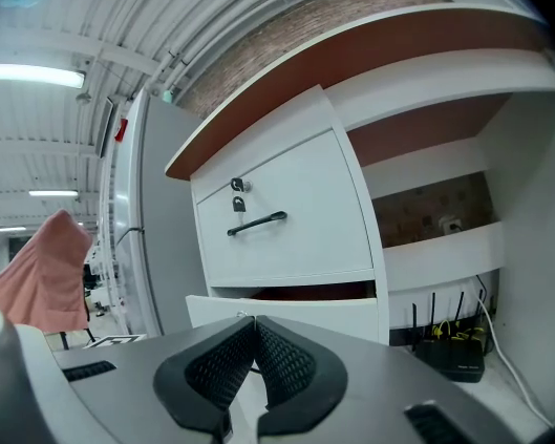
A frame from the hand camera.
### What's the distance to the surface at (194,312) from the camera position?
22.6cm

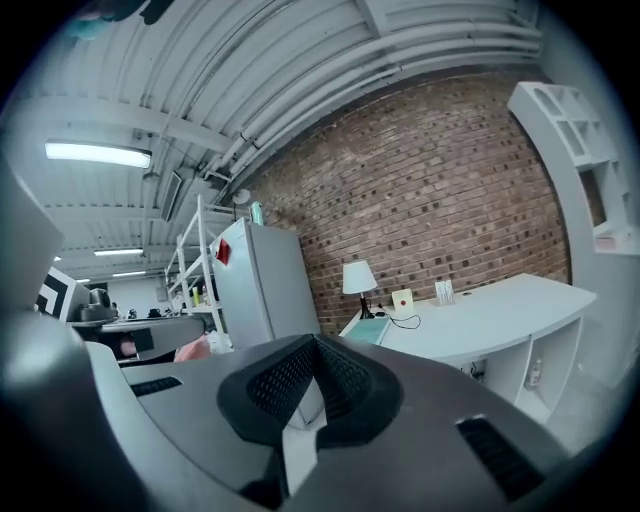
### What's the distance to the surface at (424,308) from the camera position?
73.3cm

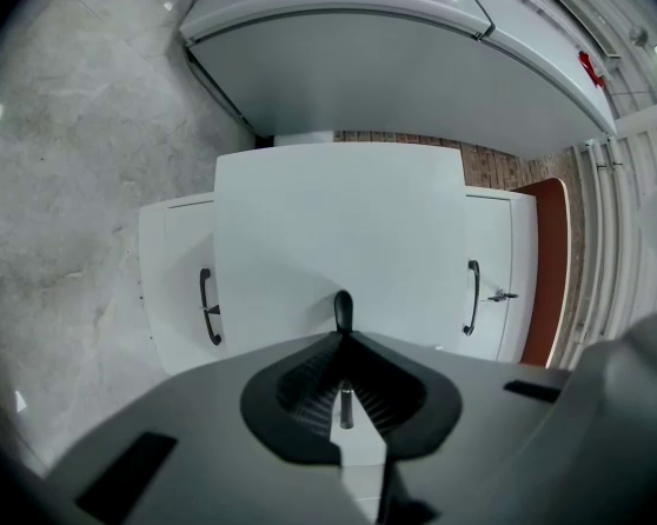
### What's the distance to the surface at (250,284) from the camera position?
12.1cm

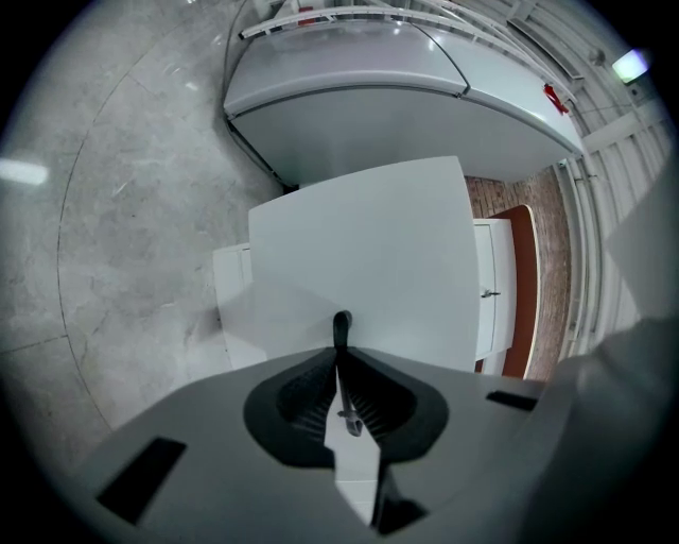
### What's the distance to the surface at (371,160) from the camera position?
59.5cm

